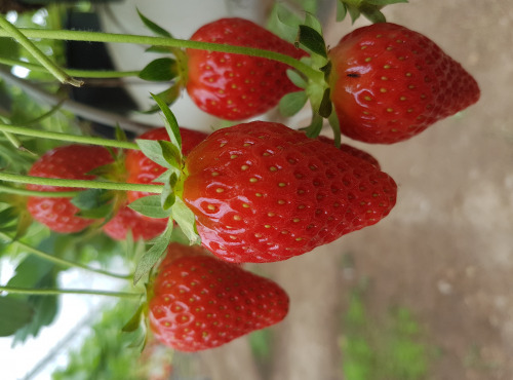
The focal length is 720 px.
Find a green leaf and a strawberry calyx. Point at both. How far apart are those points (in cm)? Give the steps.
Green leaf: at (153, 254), depth: about 17.2 cm
Strawberry calyx: at (167, 196), depth: about 16.3 cm
Offset across the image: about 1.5 cm
Depth offset = 17.2 - 16.3 = 0.9 cm
Straight-line distance = sqrt(offset across the image^2 + depth offset^2) = sqrt(1.5^2 + 0.9^2) = 1.7 cm
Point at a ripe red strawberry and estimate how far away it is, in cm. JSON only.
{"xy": [278, 193], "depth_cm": 16.4}
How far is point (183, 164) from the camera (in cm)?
17.1
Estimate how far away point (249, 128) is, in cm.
17.4
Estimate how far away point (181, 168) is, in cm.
17.0
